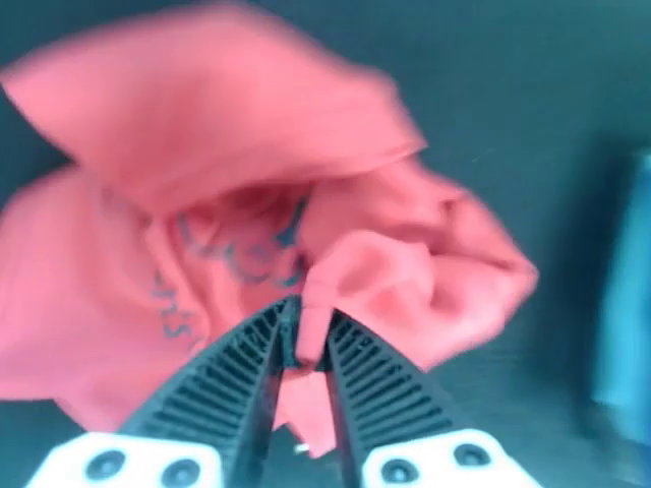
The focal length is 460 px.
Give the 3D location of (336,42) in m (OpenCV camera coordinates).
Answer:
(0.000, -0.093, 0.212)

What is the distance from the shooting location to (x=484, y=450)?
78 millimetres

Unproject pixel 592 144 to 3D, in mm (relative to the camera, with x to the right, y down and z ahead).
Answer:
(120, -47, 217)

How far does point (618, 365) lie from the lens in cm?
19.2

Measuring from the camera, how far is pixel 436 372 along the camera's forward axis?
0.215 m

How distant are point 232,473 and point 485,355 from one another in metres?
0.165

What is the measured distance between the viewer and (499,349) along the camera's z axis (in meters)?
0.216

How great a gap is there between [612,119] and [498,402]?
144 mm

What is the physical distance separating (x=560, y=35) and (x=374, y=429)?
0.687ft

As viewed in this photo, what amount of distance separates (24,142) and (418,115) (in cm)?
18.2

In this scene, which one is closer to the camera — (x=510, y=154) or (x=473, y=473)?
(x=473, y=473)

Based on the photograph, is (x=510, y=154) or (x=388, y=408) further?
(x=510, y=154)

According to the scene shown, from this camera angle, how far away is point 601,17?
215 mm

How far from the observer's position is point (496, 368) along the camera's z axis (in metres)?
0.216

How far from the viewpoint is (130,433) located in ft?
0.265

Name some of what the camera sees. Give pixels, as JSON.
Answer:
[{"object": "red shirt", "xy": [204, 214]}]

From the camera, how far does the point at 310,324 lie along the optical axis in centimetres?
12.1
